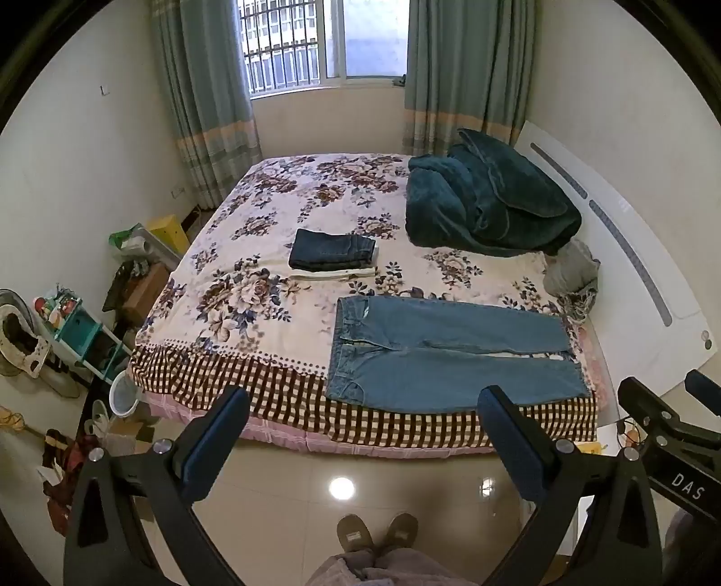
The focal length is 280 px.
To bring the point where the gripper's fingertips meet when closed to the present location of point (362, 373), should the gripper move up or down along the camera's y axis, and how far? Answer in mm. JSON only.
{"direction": "down", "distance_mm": 153}

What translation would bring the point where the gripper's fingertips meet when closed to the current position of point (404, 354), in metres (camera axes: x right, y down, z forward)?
(0.124, 0.105, 0.649)

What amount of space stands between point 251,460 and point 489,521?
1048mm

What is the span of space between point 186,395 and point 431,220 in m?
1.078

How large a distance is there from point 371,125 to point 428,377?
1.820 m

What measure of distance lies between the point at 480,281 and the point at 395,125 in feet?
4.704

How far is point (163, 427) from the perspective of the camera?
1.010 meters

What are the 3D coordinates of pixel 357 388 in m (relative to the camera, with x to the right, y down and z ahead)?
(-0.014, 0.221, 0.709)

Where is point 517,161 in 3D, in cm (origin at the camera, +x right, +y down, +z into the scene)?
(73.8, -69.2, 100.9)

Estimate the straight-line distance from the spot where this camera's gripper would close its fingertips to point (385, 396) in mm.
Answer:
607

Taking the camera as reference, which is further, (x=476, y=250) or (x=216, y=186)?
(x=216, y=186)

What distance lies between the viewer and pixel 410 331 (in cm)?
82.9

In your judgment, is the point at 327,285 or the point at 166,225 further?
the point at 166,225

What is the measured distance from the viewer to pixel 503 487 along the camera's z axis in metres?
0.865

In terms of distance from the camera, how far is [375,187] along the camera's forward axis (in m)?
1.367

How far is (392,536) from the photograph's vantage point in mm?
762

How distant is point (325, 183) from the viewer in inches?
55.70

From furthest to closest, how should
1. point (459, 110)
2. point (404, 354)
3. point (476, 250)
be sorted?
1. point (459, 110)
2. point (476, 250)
3. point (404, 354)

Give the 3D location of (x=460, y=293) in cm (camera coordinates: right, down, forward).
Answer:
(35.1, -4.7, 92.9)

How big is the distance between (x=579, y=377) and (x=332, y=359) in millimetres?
847

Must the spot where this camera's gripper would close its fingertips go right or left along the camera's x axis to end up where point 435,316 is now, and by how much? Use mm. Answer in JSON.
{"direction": "right", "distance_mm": 239}

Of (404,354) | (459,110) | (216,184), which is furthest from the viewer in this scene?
(216,184)

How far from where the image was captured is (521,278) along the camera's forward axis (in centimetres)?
97.9

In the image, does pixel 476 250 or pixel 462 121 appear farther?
pixel 462 121

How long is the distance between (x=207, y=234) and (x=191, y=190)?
4.432 ft

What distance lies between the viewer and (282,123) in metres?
1.705

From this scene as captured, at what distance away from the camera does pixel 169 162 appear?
1.634m
